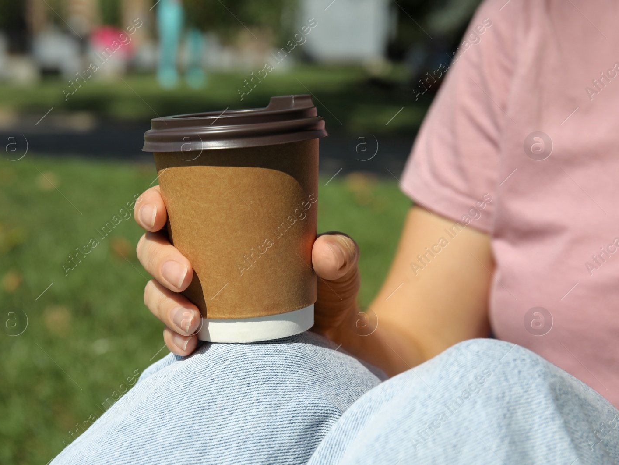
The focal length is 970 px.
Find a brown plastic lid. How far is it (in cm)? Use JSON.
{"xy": [237, 126], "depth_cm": 45.7}
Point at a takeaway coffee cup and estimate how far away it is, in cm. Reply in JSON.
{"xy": [244, 213], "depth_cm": 47.5}
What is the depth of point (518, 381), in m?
0.418
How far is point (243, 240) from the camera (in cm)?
47.9
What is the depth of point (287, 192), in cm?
48.1
